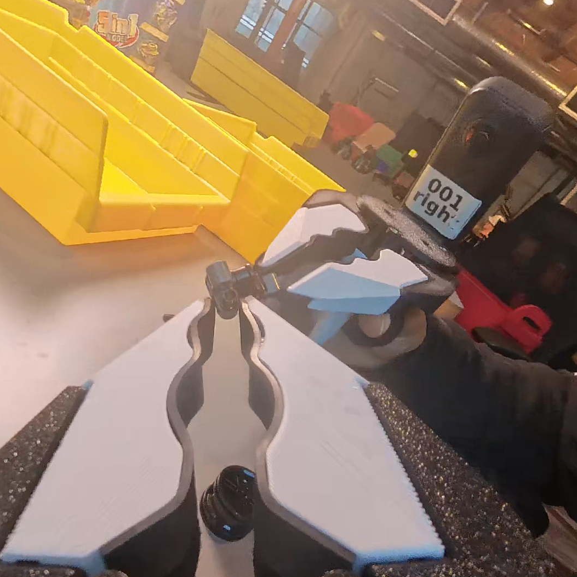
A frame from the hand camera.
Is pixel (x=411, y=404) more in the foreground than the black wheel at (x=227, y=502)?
No.
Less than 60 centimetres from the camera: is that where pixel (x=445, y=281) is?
Yes.
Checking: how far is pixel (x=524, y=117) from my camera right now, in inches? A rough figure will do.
10 inches.
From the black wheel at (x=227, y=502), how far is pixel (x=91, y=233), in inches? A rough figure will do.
8 inches.
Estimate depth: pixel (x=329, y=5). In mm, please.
5260 millimetres.
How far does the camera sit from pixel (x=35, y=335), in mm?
231 millimetres.
